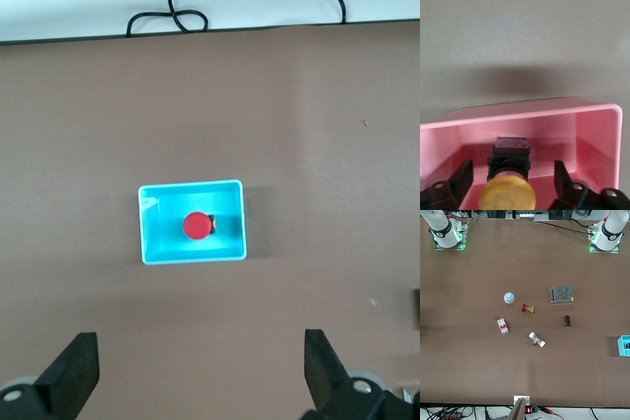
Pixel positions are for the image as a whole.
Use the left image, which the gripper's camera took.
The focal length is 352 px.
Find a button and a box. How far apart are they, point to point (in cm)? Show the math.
Button: at (197, 224), depth ≈ 46.9 cm
Box: at (194, 254), depth ≈ 51.3 cm
Offset in the image plane ≈ 4.7 cm
Depth offset = 51.3 - 46.9 = 4.4 cm
Total distance = √(offset in the image plane² + depth offset²) = √(4.7² + 4.4²) = 6.4 cm
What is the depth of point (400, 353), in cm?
52.6
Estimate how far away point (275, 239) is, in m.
0.542
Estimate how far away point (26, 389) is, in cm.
10.7
